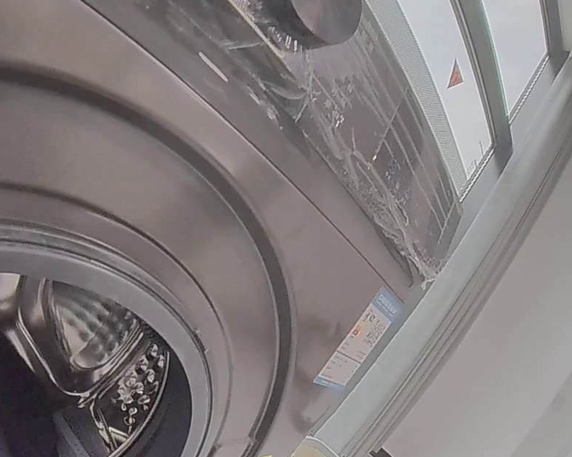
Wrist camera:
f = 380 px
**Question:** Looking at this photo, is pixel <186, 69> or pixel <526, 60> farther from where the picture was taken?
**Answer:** pixel <526, 60>

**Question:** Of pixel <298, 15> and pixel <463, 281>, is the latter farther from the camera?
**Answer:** yes

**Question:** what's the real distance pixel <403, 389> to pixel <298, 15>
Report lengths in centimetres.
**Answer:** roughly 206.3 cm

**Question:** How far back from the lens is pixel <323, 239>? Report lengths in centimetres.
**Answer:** roughly 26.7 cm

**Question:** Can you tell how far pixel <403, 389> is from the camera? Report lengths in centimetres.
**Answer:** roughly 189.4 cm

